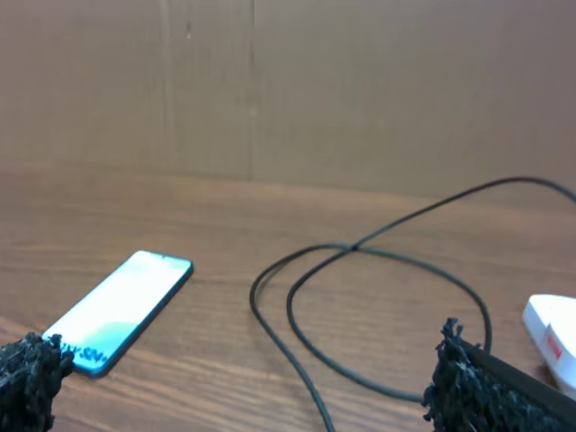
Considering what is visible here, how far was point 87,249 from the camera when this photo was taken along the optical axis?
1.462 ft

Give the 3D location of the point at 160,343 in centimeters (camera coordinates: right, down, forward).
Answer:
(-10.9, 10.9, 32.4)

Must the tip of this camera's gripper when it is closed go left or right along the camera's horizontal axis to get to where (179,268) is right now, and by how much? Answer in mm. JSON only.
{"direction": "left", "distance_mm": 107}

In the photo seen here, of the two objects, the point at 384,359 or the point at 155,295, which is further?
the point at 155,295

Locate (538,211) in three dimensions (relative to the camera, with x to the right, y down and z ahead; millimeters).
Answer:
(350, -6, 580)

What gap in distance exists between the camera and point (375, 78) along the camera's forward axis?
1.816 ft

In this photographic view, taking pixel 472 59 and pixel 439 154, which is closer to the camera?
pixel 472 59

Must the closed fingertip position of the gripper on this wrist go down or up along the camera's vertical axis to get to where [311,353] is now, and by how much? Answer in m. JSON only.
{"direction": "down", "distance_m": 0.079}

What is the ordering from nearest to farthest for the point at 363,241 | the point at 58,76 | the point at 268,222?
the point at 363,241
the point at 268,222
the point at 58,76

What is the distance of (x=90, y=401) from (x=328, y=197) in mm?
417

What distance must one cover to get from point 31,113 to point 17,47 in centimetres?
11.2

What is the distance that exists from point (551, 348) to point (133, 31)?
0.636 meters

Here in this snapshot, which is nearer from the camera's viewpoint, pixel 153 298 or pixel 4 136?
pixel 153 298

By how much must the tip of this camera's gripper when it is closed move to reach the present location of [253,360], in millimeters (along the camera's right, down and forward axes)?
(-19, 83, 221)

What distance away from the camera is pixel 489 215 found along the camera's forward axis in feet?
1.859

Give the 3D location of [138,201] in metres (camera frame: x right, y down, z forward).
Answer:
(-0.225, -0.023, 0.567)

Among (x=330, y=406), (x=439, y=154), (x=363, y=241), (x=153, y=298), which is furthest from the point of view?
(x=439, y=154)

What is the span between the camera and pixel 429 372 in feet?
1.040

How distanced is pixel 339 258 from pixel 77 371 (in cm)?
28.6

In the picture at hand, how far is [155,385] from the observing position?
0.288 metres

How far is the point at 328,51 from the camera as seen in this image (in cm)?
54.7

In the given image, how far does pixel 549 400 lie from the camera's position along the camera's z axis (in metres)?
0.069

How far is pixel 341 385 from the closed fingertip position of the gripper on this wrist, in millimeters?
232

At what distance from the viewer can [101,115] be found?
64.7 cm

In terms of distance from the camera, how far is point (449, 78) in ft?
1.768

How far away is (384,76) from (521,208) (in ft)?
0.899
